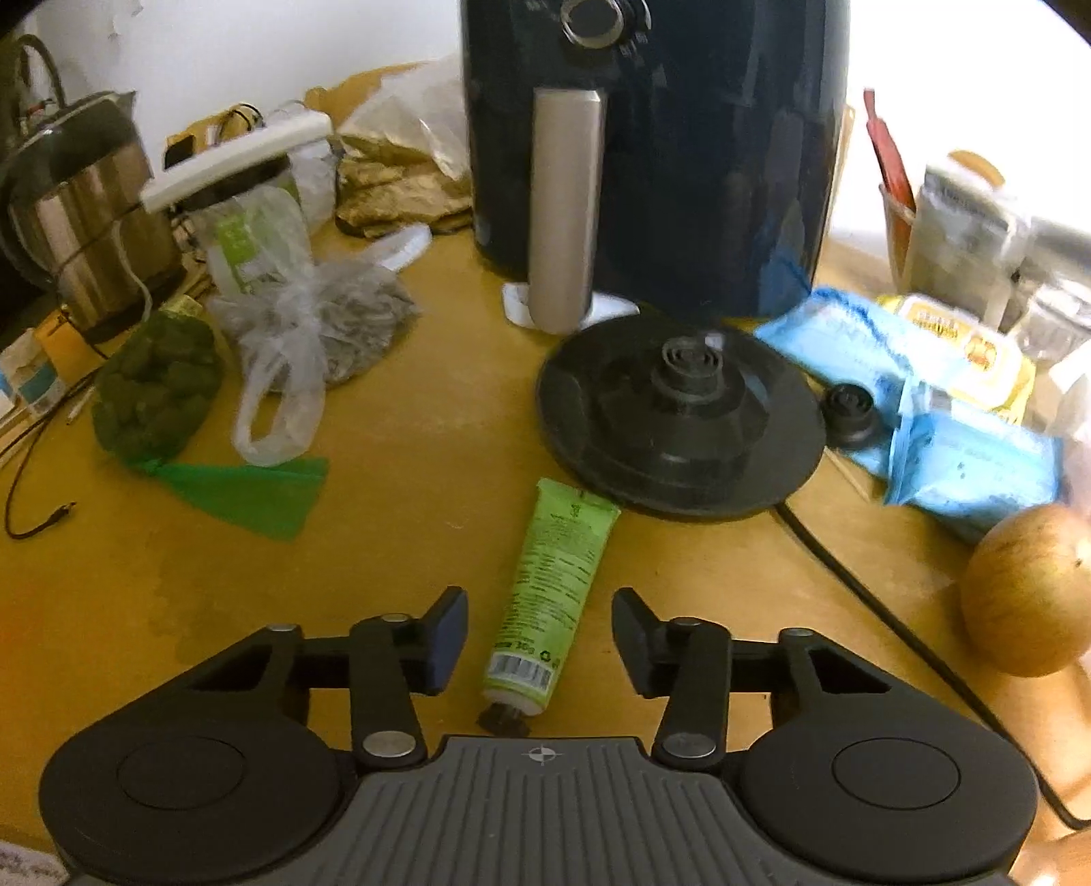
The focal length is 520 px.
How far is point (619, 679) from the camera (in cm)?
16.9
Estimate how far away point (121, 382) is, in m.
0.247
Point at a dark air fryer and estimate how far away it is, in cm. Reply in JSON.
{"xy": [655, 137], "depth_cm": 21.5}
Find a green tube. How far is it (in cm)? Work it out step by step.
Position in the image: (560, 566)
Edges: (511, 591), (581, 616)
Apparent span = sqrt((581 - 511)^2 + (616 - 591)^2) = 74 px
True span: about 2.6 cm
Distance = focal length * true span / apparent span = 520 * 2.6 / 74 = 18.3 cm
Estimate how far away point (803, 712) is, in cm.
6.1
